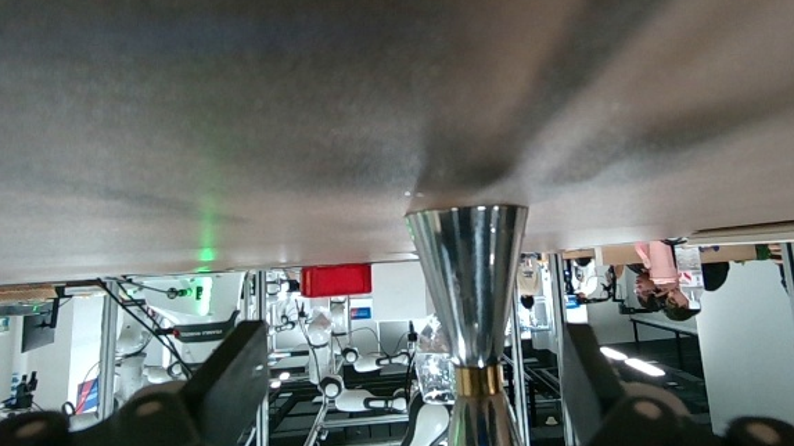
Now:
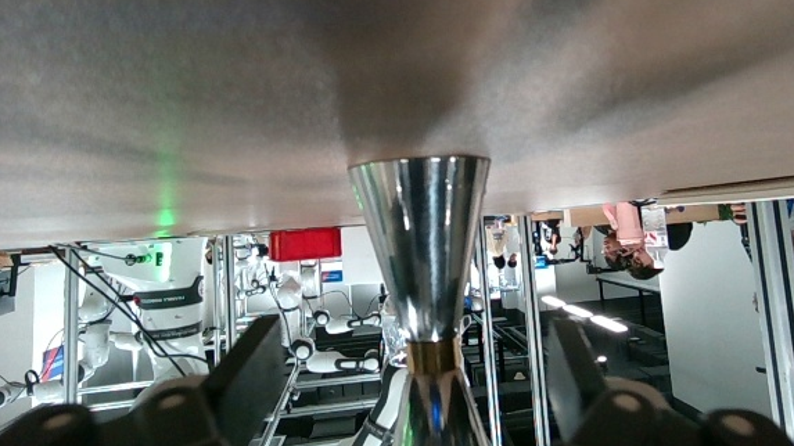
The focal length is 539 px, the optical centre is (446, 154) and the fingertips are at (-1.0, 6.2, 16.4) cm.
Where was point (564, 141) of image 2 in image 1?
[592, 189]
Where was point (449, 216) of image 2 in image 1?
[493, 257]
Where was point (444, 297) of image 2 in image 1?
[488, 328]
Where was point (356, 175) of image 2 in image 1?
[413, 221]
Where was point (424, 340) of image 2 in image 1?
[472, 365]
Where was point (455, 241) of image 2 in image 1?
[498, 279]
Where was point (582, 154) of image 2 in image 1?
[610, 199]
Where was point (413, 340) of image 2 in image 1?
[462, 365]
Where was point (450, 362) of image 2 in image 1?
[494, 387]
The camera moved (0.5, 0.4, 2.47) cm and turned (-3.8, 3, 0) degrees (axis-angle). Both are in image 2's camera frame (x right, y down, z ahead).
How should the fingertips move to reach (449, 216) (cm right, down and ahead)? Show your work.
Same point in image 1: (493, 257)
Lens distortion: small
Without the rotation = (493, 257) rotated by (3.8, -3, 0) degrees = (464, 220)
Shift in x = 464 - 449 = 15 px
Pixels from centre = 464 - 446 = 18 px
Depth = (focal length × move right - pixels from centre × move ahead) / shift = (539 × 0.5 - 18 × 2.47) / 15 = (269.5 - 44.46) / 15 = 225.04 / 15 = 15.0 cm
Right of the camera = (x - centre x) × depth / focal length = (449 - 446) × 15.0 / 539 = 0.1 cm
Down from the camera = (y - centre y) × depth / focal length = (216 - 154) × 15.0 / 539 = 1.7 cm
Offset = (right, down, depth) - fingertips = (0.1, 1.7, 15.0) - (-1.0, 6.2, 16.4) = (1.1, -4.5, -1.4) cm
Would the fingertips close on that exact spot? no
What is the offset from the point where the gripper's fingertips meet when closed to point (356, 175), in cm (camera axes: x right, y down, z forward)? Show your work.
Same point in image 1: (413, 221)
Lens distortion: small
Without the rotation = (413, 221) rotated by (3.8, -3, 0) degrees = (385, 185)
Shift in x = 385 - 356 = 29 px
Pixels from centre = 385 - 446 = -61 px
Depth = (focal length × move right - pixels from centre × move ahead) / shift = (539 × 0.5 - (-61) × 2.47) / 29 = (269.5 - (-150.67)) / 29 = 420.17 / 29 = 14.5 cm
Right of the camera = (x - centre x) × depth / focal length = (356 - 446) × 14.5 / 539 = -2.4 cm
Down from the camera = (y - centre y) × depth / focal length = (175 - 154) × 14.5 / 539 = 0.6 cm
Offset = (right, down, depth) - fingertips = (-2.4, 0.6, 14.5) - (-1.0, 6.2, 16.4) = (-1.4, -5.6, -1.9) cm
Would the fingertips close on that exact spot? no
